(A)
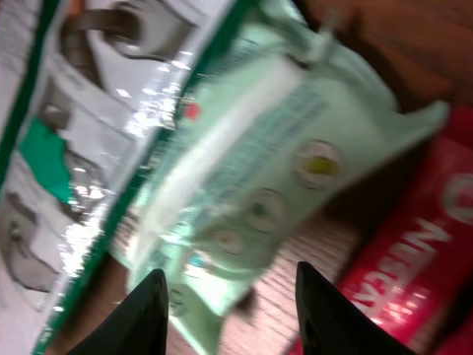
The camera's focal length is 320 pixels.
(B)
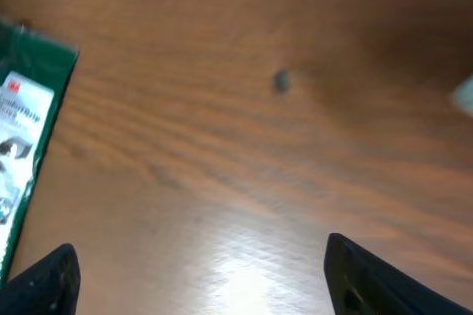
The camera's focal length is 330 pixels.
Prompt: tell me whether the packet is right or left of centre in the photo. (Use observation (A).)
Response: left

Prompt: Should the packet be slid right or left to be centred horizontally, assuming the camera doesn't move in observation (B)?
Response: right

